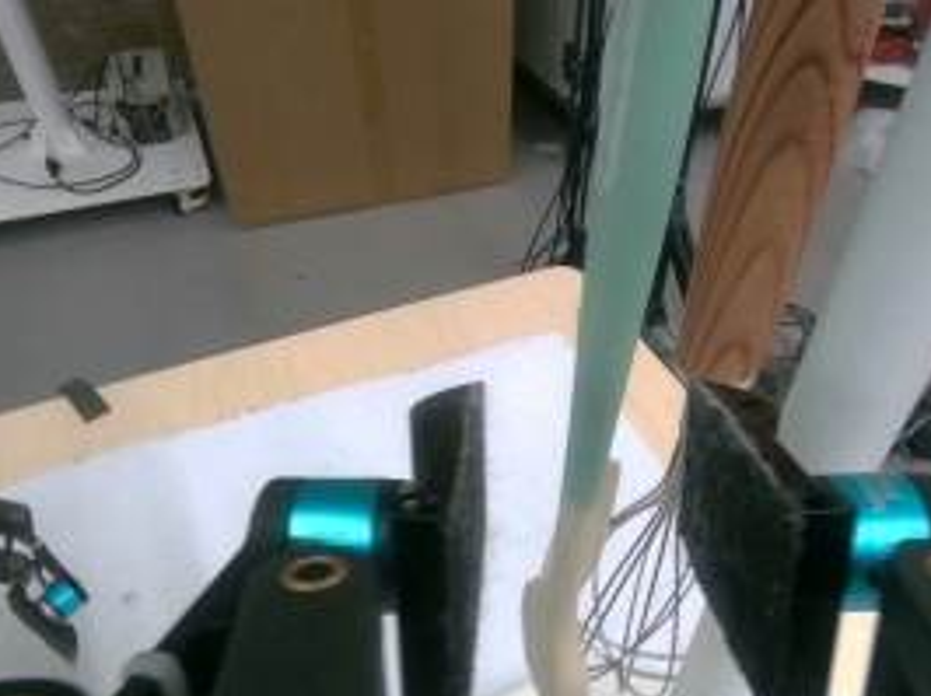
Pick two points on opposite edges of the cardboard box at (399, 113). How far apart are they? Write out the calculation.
Real span ≈ 73.7 cm
Opposite edges: (204, 113), (512, 113)
Apparent span = 512 − 204 = 308 px
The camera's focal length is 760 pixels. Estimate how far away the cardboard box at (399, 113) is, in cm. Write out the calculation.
Depth = focal length × real span / apparent span = 760 × 73.7 / 308 = 181.9 cm
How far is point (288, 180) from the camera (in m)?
1.840
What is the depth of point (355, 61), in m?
1.704
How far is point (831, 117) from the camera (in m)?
0.128
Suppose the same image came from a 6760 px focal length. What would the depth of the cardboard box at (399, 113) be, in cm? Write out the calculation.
Depth = focal length × real span / apparent span = 6760 × 73.7 / 308 = 1617.6 cm
